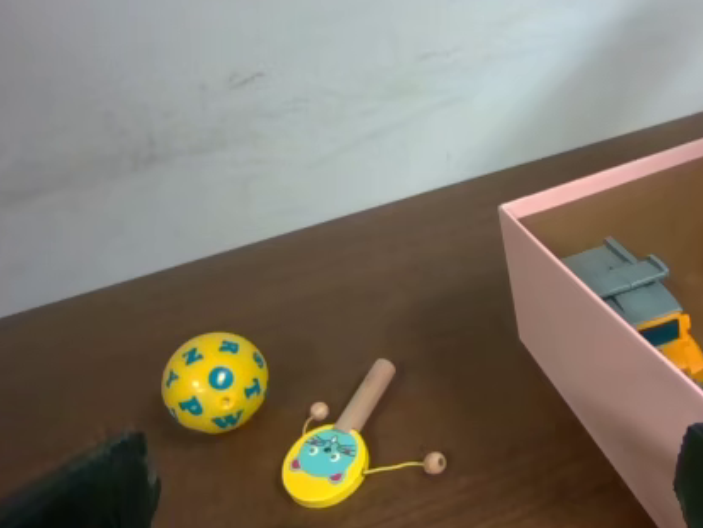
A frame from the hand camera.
If the wooden handle were packed so it is in the same image column as the one-eyed yellow ball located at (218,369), would that mean pushing it left?
=> yes
If this photo were turned upside down, would the one-eyed yellow ball show up to the left or right of the wooden handle?
=> right
